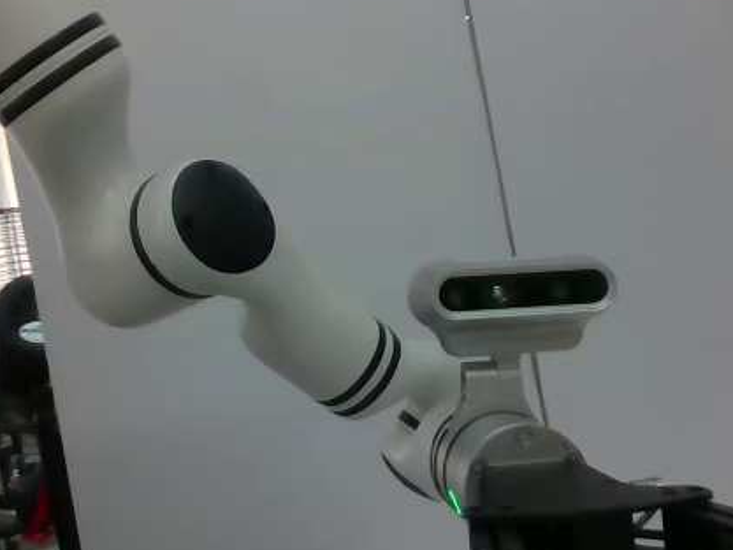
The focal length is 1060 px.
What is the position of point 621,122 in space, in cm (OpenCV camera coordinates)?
(20.2, -12.1, 84.5)

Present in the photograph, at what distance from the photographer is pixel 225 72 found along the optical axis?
857mm

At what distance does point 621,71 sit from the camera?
2.768 ft

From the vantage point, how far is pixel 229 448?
873 mm

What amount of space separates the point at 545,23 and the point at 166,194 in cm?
47.3

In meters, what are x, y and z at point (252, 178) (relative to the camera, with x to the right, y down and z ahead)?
(-0.093, -0.078, 0.860)

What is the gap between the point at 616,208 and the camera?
847 millimetres

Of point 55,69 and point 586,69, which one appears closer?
point 55,69

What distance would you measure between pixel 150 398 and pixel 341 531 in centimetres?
19.1

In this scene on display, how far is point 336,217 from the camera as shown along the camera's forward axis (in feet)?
2.812

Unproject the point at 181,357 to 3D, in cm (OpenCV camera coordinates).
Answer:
(-15.1, 6.8, 87.1)

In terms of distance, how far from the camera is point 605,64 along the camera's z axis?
0.844m

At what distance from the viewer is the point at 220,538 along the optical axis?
0.875m

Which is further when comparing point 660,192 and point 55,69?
point 660,192

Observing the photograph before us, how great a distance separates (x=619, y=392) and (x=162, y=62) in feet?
1.486

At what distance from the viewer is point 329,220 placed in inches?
33.76

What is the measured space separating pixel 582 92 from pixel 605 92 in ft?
0.059

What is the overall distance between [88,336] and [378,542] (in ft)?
0.952

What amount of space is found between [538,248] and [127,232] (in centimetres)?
44.5

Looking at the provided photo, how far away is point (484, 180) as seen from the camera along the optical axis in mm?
851
